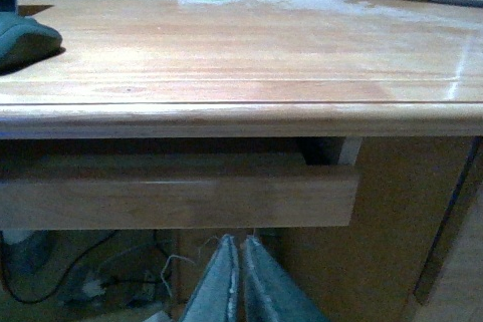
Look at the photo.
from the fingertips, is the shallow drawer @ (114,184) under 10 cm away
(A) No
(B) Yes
A
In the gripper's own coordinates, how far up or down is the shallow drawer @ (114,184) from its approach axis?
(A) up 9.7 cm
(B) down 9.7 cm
B
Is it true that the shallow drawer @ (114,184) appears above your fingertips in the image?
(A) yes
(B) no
A
